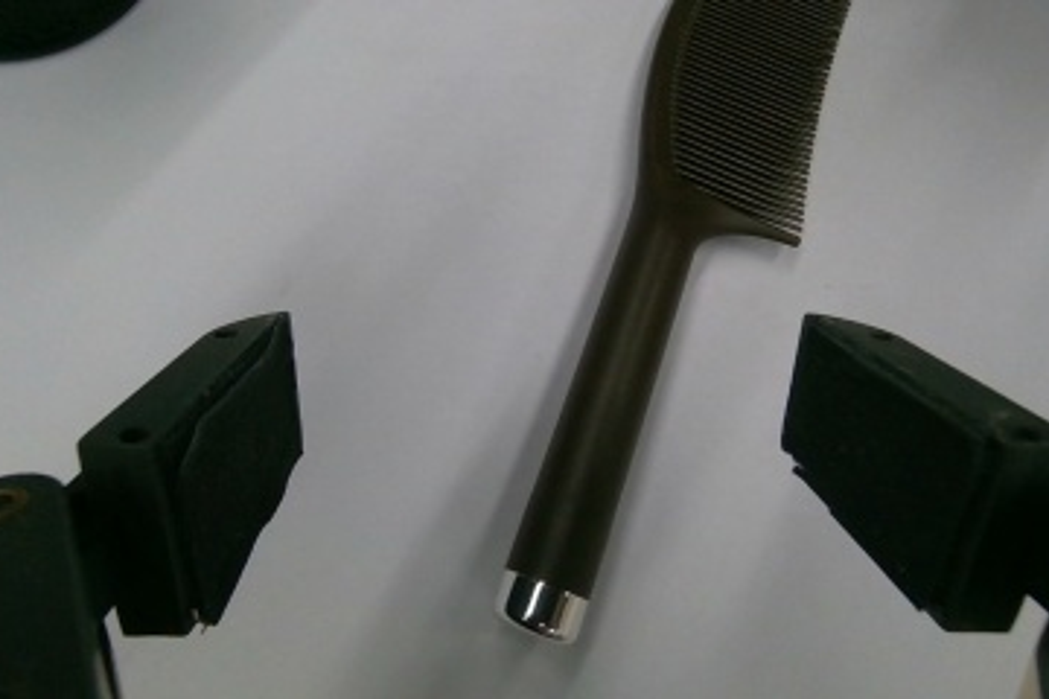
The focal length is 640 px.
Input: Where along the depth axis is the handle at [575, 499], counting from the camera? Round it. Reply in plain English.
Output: The handle at [575, 499] appears at a camera distance of 13 cm.
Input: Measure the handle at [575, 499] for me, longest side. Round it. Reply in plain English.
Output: The real-world length of the handle at [575, 499] comes to approximately 10 cm.
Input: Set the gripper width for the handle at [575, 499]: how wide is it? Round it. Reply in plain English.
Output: To fit around the handle at [575, 499], the fingers should spread 2 cm.
